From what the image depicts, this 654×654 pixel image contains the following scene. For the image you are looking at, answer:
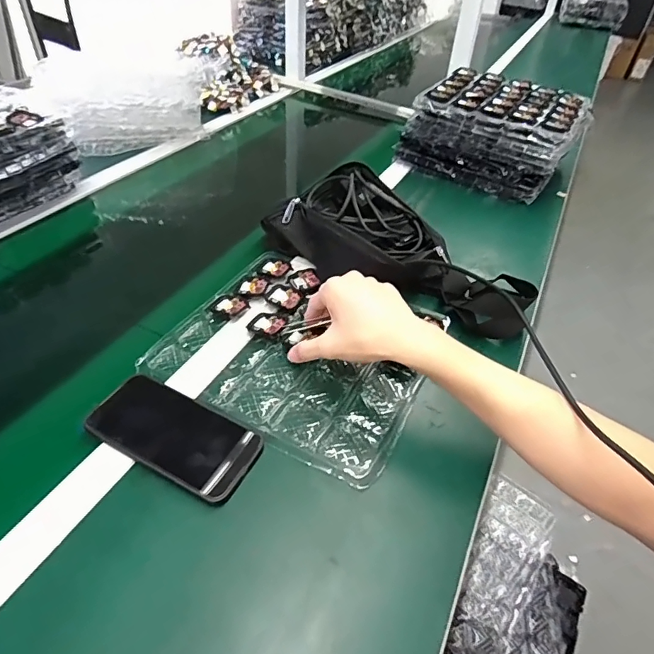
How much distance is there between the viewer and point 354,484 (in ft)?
1.413

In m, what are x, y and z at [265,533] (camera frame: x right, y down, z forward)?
(-0.050, 0.170, 0.385)

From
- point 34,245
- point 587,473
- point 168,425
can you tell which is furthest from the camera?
point 34,245

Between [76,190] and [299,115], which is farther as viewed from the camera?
[299,115]

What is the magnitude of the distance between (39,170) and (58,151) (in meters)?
0.044

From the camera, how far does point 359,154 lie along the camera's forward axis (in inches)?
53.62

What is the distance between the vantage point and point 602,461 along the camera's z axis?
0.375 m

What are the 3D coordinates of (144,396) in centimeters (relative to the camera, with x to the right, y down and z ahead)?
(-18.4, 7.0, 47.1)

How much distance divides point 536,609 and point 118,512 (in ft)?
2.811

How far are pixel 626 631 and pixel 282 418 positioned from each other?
3.338 feet

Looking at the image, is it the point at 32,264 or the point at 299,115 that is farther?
the point at 299,115

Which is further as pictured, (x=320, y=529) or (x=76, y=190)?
(x=76, y=190)

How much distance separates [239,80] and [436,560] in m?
1.197

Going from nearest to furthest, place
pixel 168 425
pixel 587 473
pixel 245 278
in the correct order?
pixel 587 473 → pixel 168 425 → pixel 245 278

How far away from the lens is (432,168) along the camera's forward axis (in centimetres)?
91.9

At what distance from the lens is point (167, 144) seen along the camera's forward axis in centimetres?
94.7

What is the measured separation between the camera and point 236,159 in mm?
1280

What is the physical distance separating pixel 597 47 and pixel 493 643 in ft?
7.822

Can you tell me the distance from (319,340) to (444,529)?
0.214m

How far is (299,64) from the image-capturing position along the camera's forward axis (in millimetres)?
1277

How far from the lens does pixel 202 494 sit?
404 millimetres

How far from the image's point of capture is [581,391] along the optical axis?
151.4 cm

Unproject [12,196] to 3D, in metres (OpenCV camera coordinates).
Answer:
(-0.485, -0.202, 0.721)
